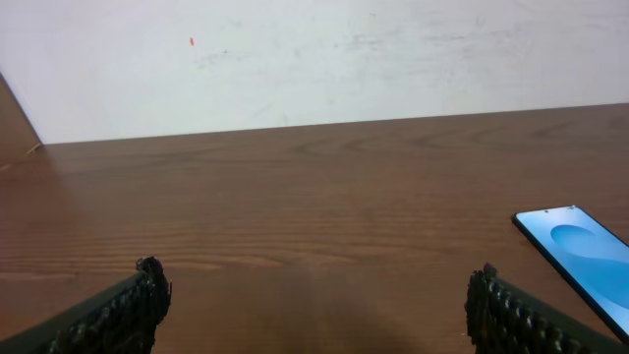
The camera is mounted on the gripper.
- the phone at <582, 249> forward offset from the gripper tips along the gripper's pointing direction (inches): 6.7
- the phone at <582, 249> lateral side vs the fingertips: right
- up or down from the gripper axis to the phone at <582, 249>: down
